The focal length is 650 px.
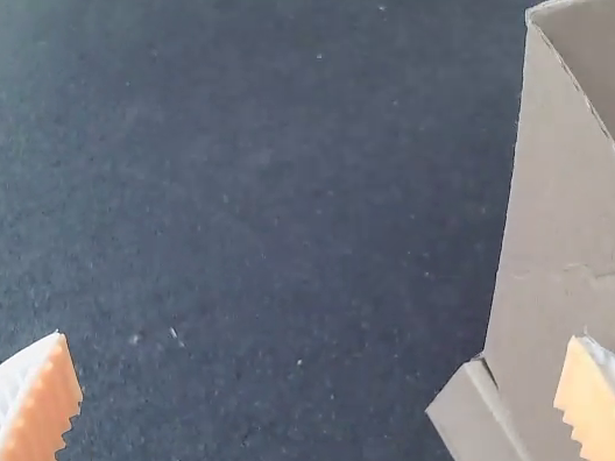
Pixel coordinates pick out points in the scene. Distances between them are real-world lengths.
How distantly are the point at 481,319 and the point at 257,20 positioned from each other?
0.234 m

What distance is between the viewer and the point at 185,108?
14.25 inches

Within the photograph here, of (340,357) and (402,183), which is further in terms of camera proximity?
(402,183)

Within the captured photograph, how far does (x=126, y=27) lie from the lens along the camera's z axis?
39.8 cm

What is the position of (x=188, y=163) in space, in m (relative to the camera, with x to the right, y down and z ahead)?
(-0.065, -0.037, 0.344)

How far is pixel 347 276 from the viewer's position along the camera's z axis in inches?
12.29

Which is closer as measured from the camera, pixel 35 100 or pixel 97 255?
pixel 97 255

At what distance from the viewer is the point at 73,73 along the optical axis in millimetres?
379

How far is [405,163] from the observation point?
34.3 cm

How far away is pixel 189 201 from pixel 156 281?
4.7 centimetres

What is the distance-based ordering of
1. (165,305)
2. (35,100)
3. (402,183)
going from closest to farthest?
(165,305), (402,183), (35,100)

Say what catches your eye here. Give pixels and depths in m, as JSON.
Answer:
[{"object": "black mat", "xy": [213, 189], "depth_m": 0.336}]

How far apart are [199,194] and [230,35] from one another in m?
0.119

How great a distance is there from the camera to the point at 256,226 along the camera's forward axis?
1.066 feet

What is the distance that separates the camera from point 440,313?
0.303 meters

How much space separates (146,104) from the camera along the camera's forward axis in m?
0.364

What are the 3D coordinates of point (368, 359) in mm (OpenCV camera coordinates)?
(28, 59, 292)

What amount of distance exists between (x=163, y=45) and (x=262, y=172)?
0.121 meters
